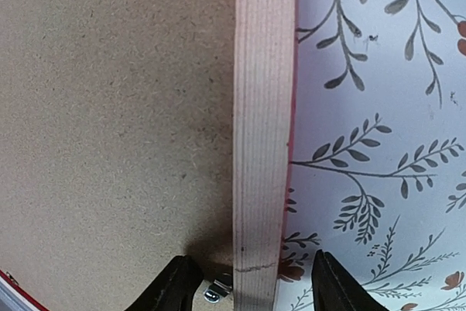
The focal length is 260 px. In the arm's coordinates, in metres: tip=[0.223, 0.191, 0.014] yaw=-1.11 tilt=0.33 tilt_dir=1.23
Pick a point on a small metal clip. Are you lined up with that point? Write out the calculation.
Small metal clip: at (221, 288)
Going straight down, the gripper lands at: (251, 267)
Offset right in the image ≈ -0.015 m
Offset up in the image ≈ -0.019 m
Image right, in the arm's axes = (cos(yaw), sin(yaw)) = (cos(-1.11), sin(-1.11)) = (0.445, -0.896)
Image up, in the arm's axes = (-sin(yaw), cos(yaw)) = (0.896, 0.445)
Move = offset right · image right + offset up · image up = -0.015 · (0.445, -0.896) + (-0.019) · (0.896, 0.445) = (-0.024, 0.005) m
New position = tip + move = (0.223, 0.191) + (-0.024, 0.005) = (0.199, 0.196) m
Length of the move = √((-0.024)² + 0.005²) = 0.025 m
Lined up (within 0.02 m)? 0.025 ≥ 0.02, so no
